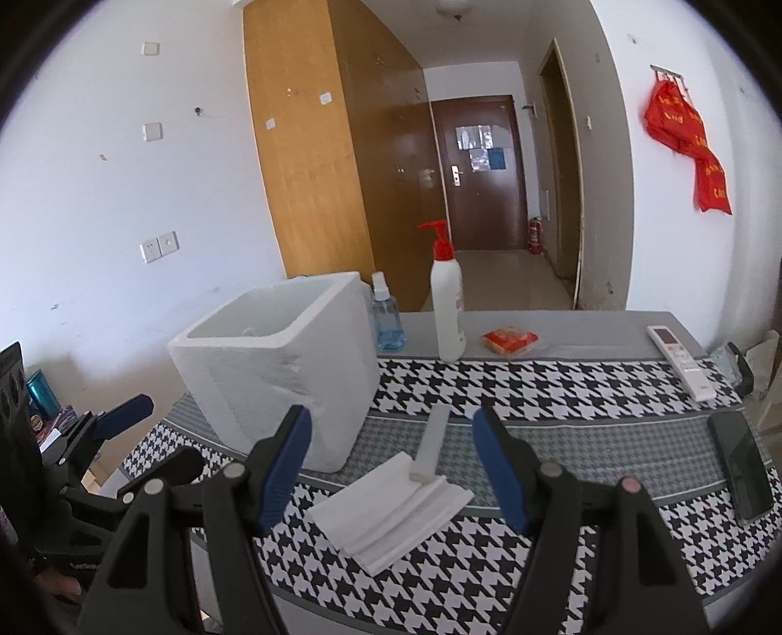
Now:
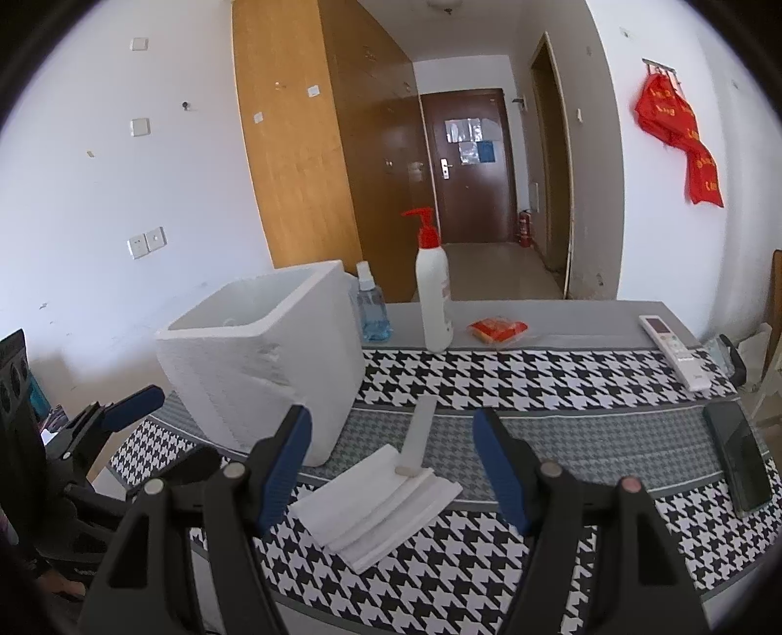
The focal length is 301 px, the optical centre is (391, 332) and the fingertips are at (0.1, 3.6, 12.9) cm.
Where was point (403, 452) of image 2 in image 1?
[417, 460]
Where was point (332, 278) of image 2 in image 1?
[350, 289]
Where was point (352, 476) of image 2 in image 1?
[367, 483]
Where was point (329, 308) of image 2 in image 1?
[347, 319]
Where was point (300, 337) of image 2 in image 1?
[321, 348]
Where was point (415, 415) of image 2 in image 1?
[428, 424]
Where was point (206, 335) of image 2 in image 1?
[226, 345]
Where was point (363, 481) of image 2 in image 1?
[378, 487]
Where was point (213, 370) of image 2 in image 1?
[233, 379]
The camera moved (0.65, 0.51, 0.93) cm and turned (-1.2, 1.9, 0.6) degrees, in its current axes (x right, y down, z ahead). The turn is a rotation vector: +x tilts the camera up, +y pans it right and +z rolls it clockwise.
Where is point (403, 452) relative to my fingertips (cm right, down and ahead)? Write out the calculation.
In image 1: (417, 460)
Lens distortion: small
Corrected for the turn = (417, 460) rotated by (1.2, -1.9, -0.6) degrees = (408, 452)
Shift in x = 408 − 403 = 5 px, too small to triangulate
Estimated depth ≈ 27.3 cm
Right of the camera ≈ 1.2 cm
Down from the camera ≈ 11.6 cm
From the fingertips = (right, down, depth) − fingertips = (1.2, 11.6, 27.3) − (0.1, 3.6, 12.9) = (1.1, 8.0, 14.4) cm
Is that point where the fingertips would close? no
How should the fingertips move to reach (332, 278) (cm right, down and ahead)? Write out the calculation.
In image 1: (350, 289)
Lens distortion: small
Corrected for the turn = (350, 289) rotated by (1.2, -1.9, -0.6) degrees = (339, 283)
Shift in x = 339 − 332 = 7 px, too small to triangulate
Estimated depth ≈ 30.8 cm
Right of the camera ≈ -6.2 cm
Down from the camera ≈ -5.7 cm
From the fingertips = (right, down, depth) − fingertips = (-6.2, -5.7, 30.8) − (0.1, 3.6, 12.9) = (-6.3, -9.3, 17.9) cm
Is that point where the fingertips would close? no
